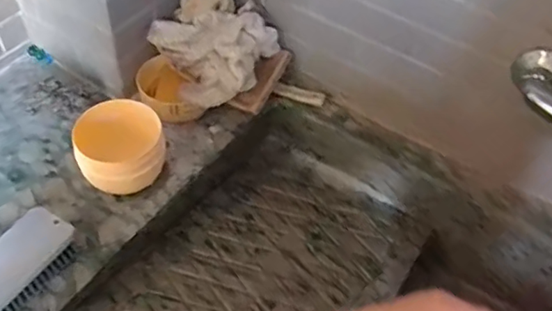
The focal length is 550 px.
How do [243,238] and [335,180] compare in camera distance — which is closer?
[243,238]

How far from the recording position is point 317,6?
0.74 m

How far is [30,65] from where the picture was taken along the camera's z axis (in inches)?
31.68

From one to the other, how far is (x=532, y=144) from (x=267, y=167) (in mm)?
385

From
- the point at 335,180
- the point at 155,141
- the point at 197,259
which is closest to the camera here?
the point at 155,141

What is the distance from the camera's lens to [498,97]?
0.70 meters

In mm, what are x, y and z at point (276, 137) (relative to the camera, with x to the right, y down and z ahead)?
(-1, -28, 887)

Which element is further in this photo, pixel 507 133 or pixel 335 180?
pixel 335 180

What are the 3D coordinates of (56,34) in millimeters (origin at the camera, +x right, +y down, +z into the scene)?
(-323, -177, 801)

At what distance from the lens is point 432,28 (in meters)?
0.67

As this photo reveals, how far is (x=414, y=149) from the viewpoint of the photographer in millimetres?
770

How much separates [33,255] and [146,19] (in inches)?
13.72

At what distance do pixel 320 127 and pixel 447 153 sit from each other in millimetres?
188

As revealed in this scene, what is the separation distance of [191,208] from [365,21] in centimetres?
35.0

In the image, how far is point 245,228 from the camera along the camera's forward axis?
781mm

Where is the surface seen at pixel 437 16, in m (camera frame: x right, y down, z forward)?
(0.187, -0.161, 0.652)

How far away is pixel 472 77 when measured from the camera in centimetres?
68.3

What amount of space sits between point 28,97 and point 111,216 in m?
0.23

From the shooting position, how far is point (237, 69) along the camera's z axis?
72.4cm

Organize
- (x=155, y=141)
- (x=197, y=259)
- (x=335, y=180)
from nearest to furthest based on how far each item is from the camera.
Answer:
(x=155, y=141) < (x=197, y=259) < (x=335, y=180)

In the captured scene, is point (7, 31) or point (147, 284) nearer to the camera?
point (147, 284)

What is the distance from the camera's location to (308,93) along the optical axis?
809 mm

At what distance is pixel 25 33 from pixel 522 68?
658 mm
